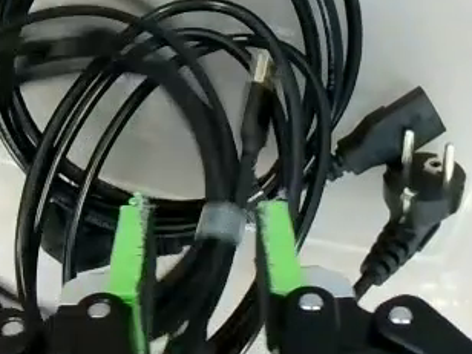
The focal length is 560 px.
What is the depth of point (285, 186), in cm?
21.2
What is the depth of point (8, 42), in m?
0.206
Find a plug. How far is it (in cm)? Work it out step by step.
Location: (373, 146)
Opposite edges: (336, 168), (433, 106)
Size in the image = √((433 − 336)² + (168 − 106)²) = 115 px
True size ≈ 4.9 cm
Distance from the camera = focal length × true size ÷ size in the image = 560 × 4.9 ÷ 115 = 23.9 cm
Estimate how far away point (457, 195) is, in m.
0.214
